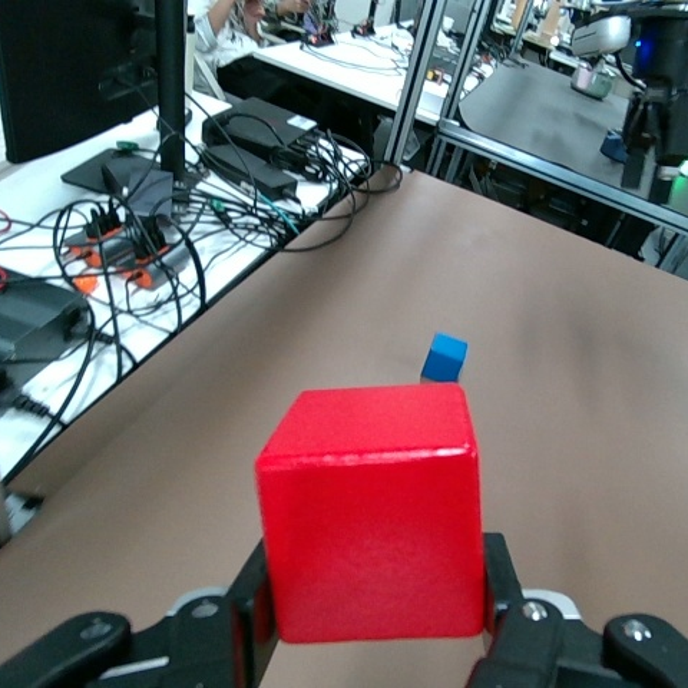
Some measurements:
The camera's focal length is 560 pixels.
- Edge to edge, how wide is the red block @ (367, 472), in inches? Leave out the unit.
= 1.9
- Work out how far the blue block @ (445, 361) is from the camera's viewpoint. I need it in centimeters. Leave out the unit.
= 78.7
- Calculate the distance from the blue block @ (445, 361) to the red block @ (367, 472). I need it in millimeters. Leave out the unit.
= 668
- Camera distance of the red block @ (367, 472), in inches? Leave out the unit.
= 4.8
